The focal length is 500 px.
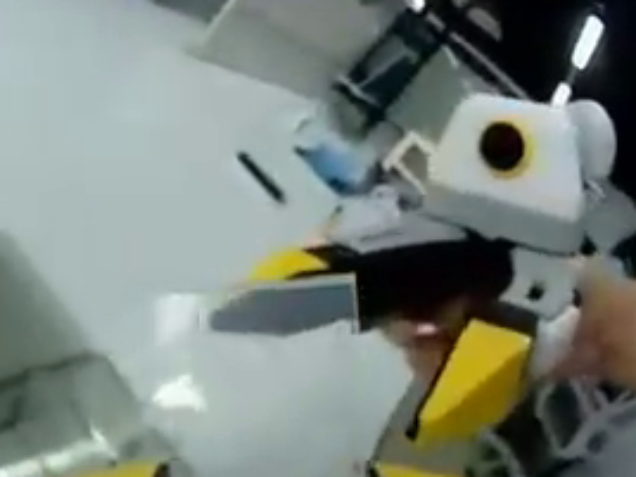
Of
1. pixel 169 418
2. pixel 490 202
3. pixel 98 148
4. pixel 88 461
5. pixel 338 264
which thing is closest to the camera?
pixel 338 264

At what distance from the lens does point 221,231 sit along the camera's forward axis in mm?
590

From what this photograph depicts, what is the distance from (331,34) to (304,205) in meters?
0.90

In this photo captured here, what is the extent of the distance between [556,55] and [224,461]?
577.8 cm

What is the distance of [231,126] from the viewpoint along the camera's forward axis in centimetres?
91.3

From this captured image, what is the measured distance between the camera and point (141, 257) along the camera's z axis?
446 mm

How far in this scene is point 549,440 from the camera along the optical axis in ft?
7.66

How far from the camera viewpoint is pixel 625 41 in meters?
3.75

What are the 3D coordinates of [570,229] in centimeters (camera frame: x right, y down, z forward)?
(11.0, -0.5, 20.0)

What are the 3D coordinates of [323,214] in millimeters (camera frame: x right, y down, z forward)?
(11, -43, 908)

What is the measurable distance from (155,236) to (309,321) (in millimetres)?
359

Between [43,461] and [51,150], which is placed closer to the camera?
[43,461]

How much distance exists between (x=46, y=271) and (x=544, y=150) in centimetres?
34.2

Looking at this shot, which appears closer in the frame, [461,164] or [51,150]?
[461,164]

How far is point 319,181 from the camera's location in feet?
3.42

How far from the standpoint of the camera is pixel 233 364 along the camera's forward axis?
0.43m

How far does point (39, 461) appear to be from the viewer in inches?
9.23

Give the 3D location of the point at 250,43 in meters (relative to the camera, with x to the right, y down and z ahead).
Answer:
(-0.168, -0.513, 1.250)

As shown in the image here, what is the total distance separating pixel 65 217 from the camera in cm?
40.3

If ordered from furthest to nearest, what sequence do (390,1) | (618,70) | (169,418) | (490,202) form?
(390,1) → (618,70) → (169,418) → (490,202)

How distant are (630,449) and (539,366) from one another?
9.288 ft

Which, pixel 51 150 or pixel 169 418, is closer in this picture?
pixel 169 418

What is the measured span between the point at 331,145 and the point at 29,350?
3.814 feet
